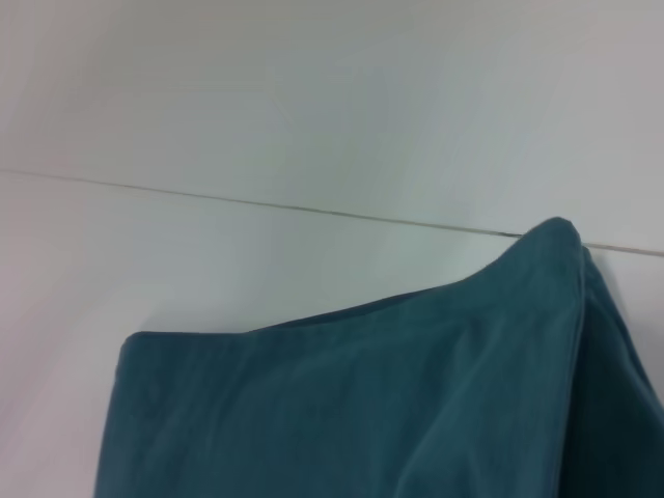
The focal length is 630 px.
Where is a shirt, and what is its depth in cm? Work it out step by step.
Position in the image: (363, 404)
Opposite edges: (119, 357), (637, 357)
Size in the image = 637 - 119 = 518 px
Real size ≈ 28.0 cm
Depth = focal length * real size / size in the image = 630 * 28.0 / 518 = 34.1 cm
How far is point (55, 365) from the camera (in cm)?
39.1
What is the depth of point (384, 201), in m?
0.398
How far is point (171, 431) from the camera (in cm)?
33.9
